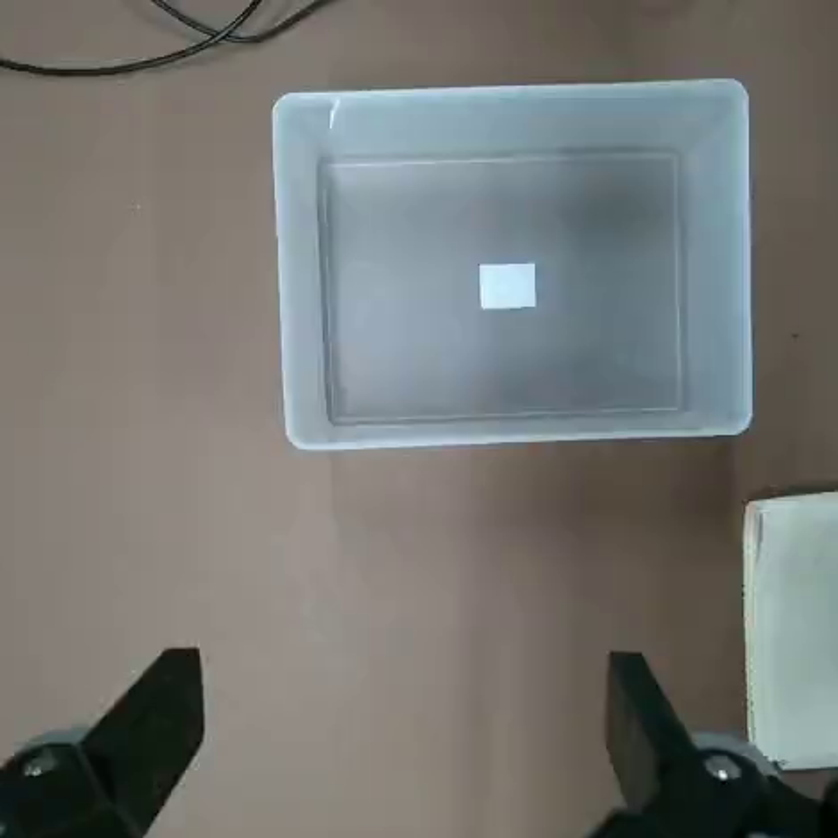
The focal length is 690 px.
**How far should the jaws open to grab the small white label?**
44 mm.

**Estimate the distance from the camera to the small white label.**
568 mm.

